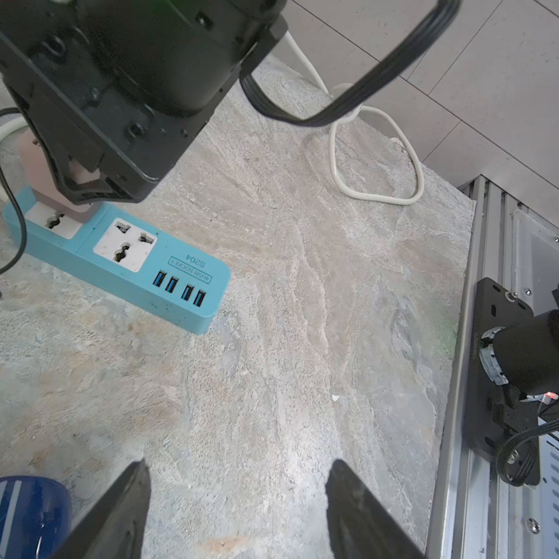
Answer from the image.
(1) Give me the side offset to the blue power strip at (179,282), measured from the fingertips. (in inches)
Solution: 1.7 inches left
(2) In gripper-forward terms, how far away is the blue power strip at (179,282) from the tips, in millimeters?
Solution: 140 millimeters
